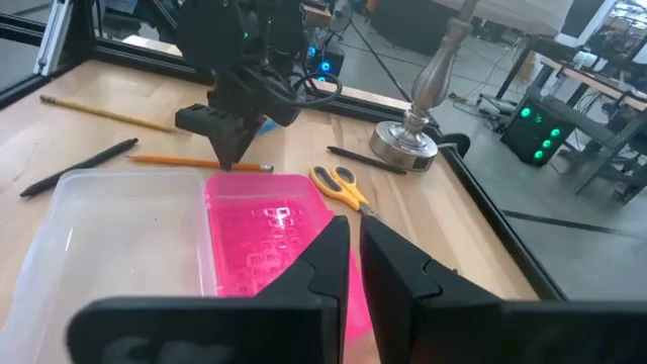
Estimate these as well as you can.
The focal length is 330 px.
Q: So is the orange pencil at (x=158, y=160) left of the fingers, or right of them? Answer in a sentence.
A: Relative to the end effector, the orange pencil at (x=158, y=160) falls on the left.
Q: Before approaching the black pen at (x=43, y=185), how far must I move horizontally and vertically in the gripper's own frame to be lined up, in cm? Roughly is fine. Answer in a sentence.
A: The gripper should go 30 cm to the left and 7 cm down.
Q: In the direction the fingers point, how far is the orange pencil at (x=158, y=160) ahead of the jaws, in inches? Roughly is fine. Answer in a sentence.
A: Depth-wise, along the approach, the orange pencil at (x=158, y=160) lies in front of the fingers by 12 in.
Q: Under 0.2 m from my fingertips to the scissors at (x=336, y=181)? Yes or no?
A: no
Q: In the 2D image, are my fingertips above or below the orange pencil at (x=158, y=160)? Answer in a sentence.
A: The fingertips appear below the orange pencil at (x=158, y=160) in the 2D image.
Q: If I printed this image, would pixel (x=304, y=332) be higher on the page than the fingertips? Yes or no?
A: No.
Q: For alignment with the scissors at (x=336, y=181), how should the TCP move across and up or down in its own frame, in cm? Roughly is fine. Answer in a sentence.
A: The gripper should go 1 cm to the right and 12 cm down.
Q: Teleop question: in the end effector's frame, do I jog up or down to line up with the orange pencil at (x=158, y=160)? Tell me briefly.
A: It's down.
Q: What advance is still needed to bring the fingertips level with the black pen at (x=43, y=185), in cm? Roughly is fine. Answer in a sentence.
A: In the pointing direction, the distance still to close between the jaws and the black pen at (x=43, y=185) is 22 cm.
